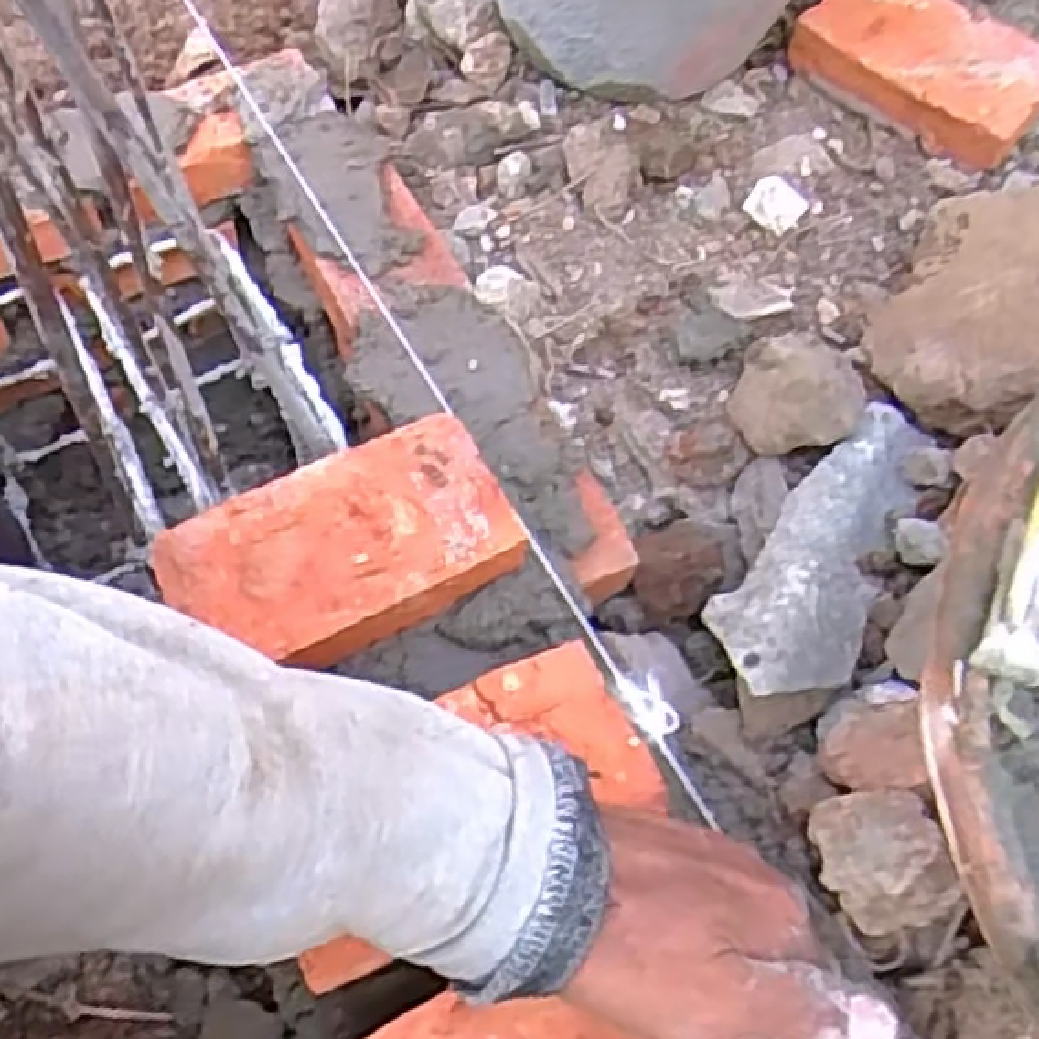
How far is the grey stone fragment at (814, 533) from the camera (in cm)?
57.0
